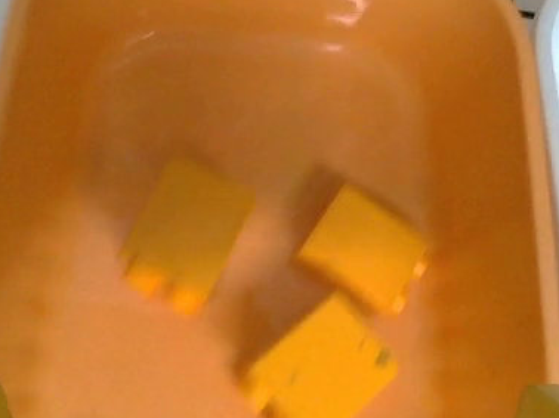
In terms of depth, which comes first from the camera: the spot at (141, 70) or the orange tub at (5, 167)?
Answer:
The orange tub at (5, 167) is closer.
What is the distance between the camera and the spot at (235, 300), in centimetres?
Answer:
Maybe 21.5 cm.
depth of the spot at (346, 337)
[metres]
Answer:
Estimated at 0.186 m.
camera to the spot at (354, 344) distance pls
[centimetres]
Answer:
It's 18.6 cm away.
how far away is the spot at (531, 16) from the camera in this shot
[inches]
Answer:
The camera is 10.9 in from the spot at (531, 16).
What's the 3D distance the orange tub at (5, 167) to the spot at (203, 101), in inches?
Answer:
Best guess: 3.6 in.
